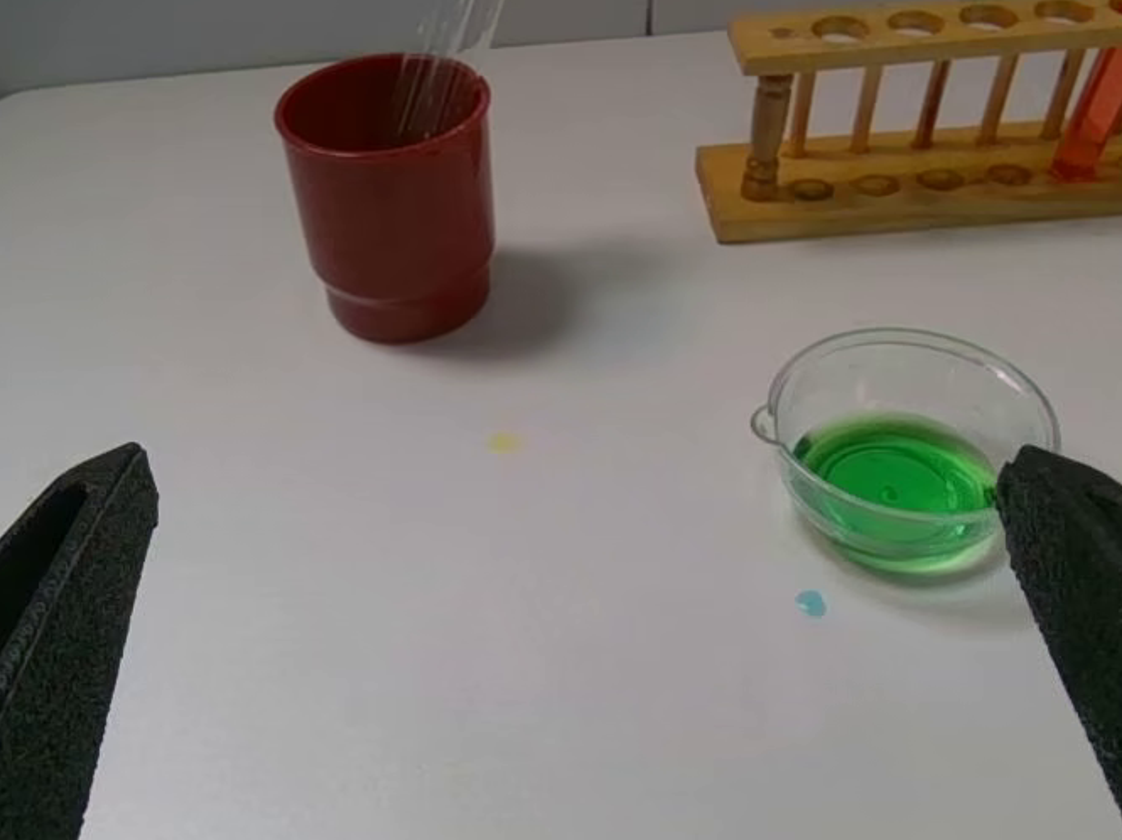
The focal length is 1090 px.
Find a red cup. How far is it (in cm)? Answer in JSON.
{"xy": [388, 198], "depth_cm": 39.7}
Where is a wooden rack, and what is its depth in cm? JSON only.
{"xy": [793, 186], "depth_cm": 49.1}
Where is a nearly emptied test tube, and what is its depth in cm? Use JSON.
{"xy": [1100, 88], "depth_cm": 45.5}
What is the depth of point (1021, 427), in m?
0.363
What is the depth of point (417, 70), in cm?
43.3
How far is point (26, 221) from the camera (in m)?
0.530
